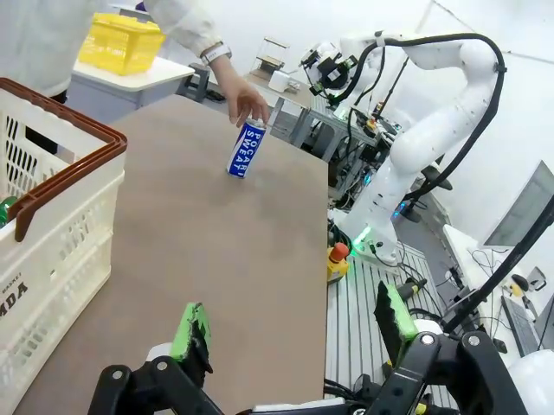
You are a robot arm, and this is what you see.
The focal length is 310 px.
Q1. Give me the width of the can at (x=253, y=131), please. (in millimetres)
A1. 50 millimetres

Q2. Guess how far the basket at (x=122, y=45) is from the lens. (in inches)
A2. 35.3 inches

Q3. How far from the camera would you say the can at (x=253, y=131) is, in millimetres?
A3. 682 millimetres

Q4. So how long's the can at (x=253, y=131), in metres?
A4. 0.139 metres

